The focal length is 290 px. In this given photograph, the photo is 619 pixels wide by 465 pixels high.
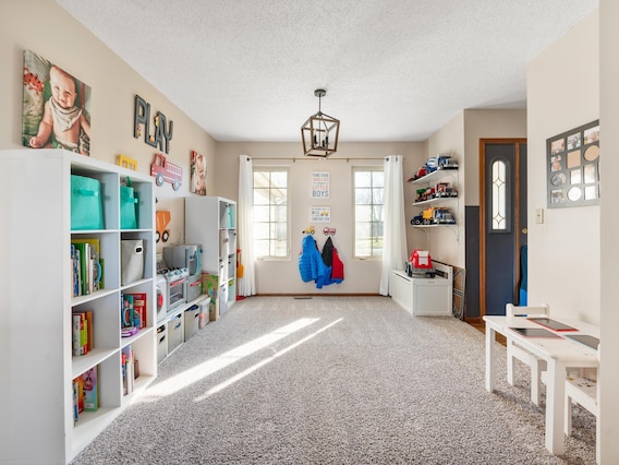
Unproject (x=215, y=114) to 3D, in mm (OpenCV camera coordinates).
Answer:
(-1175, -1486, 3645)

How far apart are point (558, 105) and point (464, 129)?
1.48 m

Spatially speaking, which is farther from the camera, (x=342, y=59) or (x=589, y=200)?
(x=342, y=59)

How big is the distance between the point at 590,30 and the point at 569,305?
1872 mm

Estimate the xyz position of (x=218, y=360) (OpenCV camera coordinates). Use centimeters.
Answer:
(-79, 111, 252)

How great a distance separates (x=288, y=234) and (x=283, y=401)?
3.15m

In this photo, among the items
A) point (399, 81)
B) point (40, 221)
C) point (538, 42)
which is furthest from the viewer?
point (399, 81)

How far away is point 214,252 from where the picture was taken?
11.8 feet

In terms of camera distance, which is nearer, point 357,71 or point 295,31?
point 295,31

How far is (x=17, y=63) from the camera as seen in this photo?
63.8 inches

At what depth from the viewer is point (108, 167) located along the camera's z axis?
1.71 m

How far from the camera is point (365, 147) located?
4815mm

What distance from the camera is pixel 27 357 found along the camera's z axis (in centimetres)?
142

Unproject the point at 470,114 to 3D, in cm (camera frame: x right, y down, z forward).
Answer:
(202, -148, 348)

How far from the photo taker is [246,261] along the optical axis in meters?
4.69

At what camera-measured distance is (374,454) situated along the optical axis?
1.43 meters

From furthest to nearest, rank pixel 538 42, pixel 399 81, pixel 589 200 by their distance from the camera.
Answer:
pixel 399 81
pixel 538 42
pixel 589 200

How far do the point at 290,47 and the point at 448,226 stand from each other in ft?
9.71

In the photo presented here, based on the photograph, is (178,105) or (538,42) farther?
(178,105)

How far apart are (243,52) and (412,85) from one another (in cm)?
166

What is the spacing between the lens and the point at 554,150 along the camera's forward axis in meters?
2.07

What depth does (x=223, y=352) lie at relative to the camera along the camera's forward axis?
2.70 meters

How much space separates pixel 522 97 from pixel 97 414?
4.70 meters
